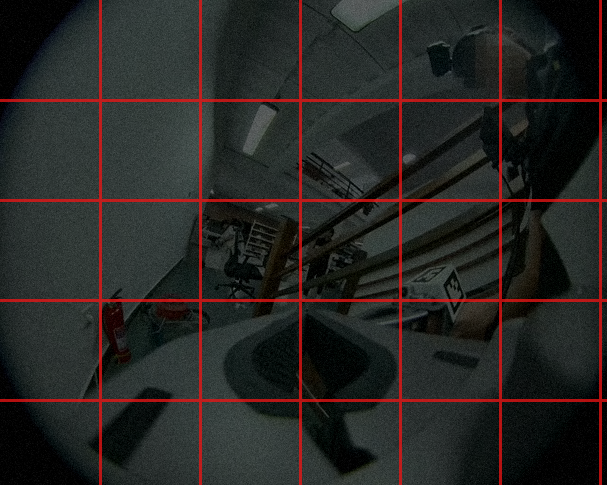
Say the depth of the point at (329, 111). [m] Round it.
1.3
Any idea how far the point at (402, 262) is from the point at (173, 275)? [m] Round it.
3.5
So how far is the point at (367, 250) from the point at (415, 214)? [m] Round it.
0.9
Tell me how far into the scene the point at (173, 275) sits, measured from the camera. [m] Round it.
1.8
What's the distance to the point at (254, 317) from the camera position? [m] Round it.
1.5
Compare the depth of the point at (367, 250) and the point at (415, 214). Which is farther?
point at (367, 250)
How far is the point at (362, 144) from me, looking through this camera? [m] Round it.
3.8
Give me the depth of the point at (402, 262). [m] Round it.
1.8
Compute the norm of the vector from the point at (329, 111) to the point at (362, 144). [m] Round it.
3.3
